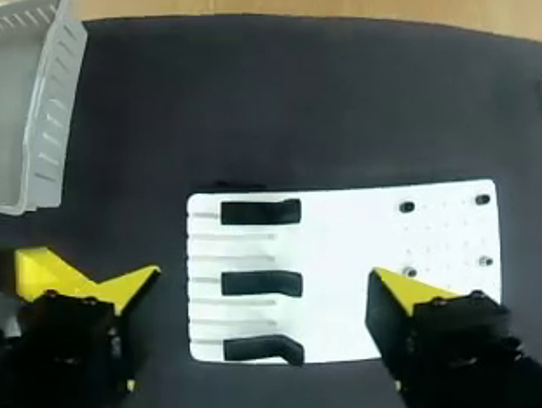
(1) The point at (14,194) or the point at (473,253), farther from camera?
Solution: The point at (14,194)
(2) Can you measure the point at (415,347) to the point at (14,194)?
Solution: 44.2 cm
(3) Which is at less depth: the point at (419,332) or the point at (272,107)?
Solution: The point at (419,332)
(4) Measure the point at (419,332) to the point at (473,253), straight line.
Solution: 27.8 cm
